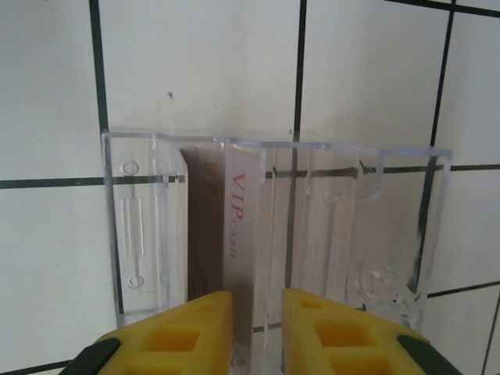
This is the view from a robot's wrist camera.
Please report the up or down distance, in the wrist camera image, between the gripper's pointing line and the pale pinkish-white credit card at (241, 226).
Up: 0.7 in.
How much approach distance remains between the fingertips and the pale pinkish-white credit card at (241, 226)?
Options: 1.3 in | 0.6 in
0.6 in
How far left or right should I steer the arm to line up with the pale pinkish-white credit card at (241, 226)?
Left: 0.2 in.
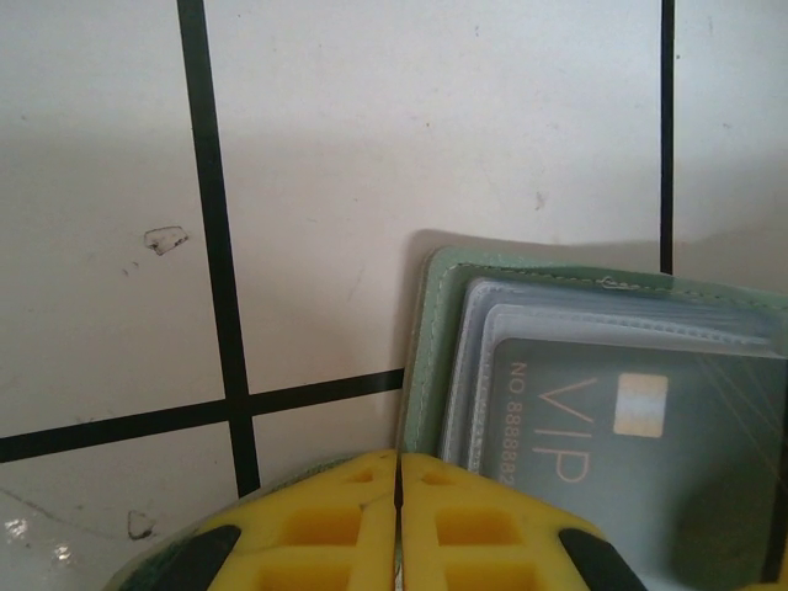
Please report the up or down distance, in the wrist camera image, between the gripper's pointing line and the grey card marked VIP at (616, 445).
Up: 0.1 in.
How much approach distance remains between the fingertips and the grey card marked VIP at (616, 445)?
0.2 in.
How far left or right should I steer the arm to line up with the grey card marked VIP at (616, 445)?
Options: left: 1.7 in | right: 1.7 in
right: 1.7 in
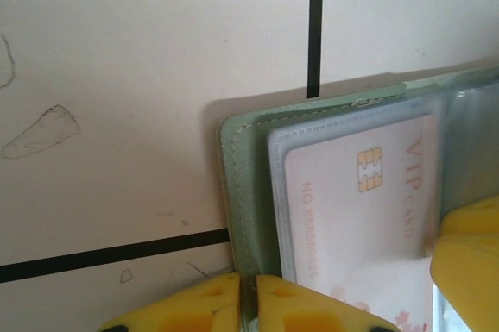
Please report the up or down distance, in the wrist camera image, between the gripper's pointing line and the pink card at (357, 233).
Up: 0.5 in.
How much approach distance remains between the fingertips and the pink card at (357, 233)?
0.3 in.
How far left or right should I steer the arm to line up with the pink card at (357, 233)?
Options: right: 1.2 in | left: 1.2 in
right: 1.2 in
